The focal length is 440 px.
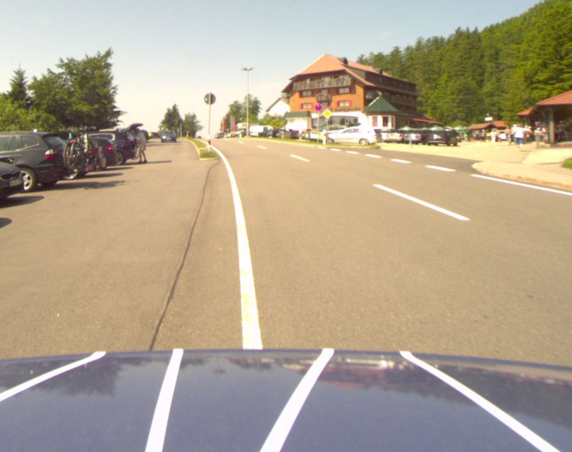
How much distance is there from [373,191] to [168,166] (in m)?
10.1

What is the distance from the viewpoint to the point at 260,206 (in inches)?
373

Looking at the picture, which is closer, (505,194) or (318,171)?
(505,194)

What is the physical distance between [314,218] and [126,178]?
8.45m

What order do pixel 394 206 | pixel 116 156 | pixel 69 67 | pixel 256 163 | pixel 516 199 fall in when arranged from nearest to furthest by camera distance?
pixel 394 206
pixel 516 199
pixel 116 156
pixel 256 163
pixel 69 67

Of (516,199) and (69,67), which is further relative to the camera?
(69,67)

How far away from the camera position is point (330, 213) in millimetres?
8851

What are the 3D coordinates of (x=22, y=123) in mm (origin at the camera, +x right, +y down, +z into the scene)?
(-20378, -7451, 30085)

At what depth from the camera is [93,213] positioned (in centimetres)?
836

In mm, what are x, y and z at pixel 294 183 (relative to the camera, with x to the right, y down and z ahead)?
(89, -1205, 13033)

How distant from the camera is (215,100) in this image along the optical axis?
860 inches

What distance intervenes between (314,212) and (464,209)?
2.84 meters

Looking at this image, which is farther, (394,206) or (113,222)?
(394,206)

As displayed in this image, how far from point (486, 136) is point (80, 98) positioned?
6100cm

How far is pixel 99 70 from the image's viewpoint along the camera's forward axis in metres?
36.9

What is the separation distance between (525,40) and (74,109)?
262 feet

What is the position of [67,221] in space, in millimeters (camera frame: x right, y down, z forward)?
(-3949, 15, 7516)

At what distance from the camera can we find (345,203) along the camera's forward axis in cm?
996

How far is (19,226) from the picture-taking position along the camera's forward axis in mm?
7083

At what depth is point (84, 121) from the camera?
36.3 meters

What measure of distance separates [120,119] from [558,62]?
220 feet

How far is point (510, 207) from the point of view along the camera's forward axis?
9.96 meters

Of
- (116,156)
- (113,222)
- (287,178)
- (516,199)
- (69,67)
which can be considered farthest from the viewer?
(69,67)
